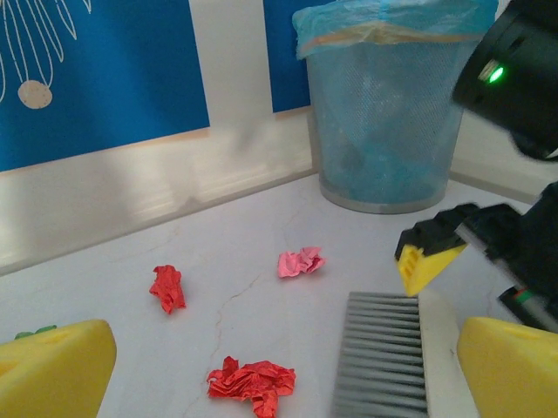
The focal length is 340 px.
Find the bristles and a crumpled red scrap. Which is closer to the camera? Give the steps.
Bristles: pixel (379, 357), depth ≈ 29.8 cm
Crumpled red scrap: pixel (253, 383), depth ≈ 26.4 cm
Depths: 26.4 < 29.8
Answer: crumpled red scrap
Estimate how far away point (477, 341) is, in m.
0.09
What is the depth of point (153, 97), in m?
0.52
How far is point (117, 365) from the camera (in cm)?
31.3
